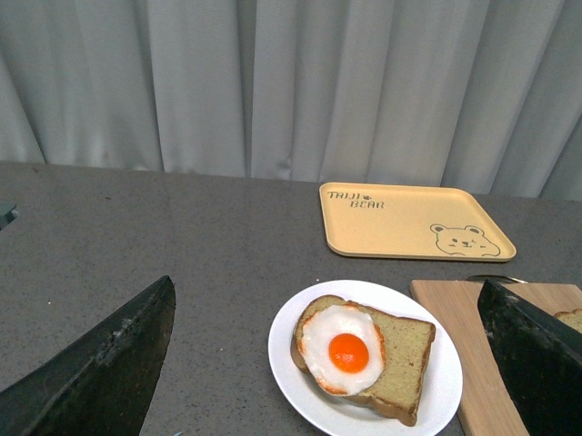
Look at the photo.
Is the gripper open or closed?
It is open.
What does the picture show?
A gripper is over a dark table with a fried egg on bread on a white plate, a yellow tray with a bear drawing, and a wooden board, with a grey curtain behind.
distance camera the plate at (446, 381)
35.8 centimeters
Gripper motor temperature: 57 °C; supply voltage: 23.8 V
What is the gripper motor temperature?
The gripper motor temperature is 57 °C.
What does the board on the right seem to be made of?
It seems to be made of wood.
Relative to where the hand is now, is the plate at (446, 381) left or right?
right
